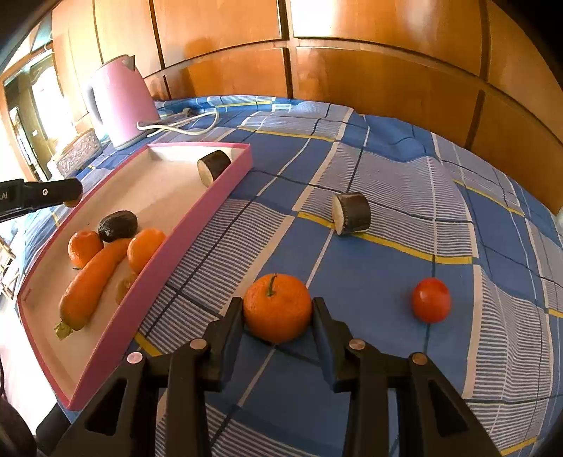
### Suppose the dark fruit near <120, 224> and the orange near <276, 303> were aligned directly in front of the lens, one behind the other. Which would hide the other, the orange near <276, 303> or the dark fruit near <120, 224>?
the orange

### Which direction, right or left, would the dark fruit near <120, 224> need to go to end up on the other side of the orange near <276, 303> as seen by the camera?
right

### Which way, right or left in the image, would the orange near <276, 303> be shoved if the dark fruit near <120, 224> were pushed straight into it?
right

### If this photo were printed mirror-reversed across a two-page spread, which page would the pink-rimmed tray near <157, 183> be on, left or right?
right

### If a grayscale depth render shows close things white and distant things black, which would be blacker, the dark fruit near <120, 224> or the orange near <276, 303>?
the dark fruit

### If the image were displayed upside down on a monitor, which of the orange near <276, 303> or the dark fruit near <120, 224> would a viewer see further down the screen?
the dark fruit

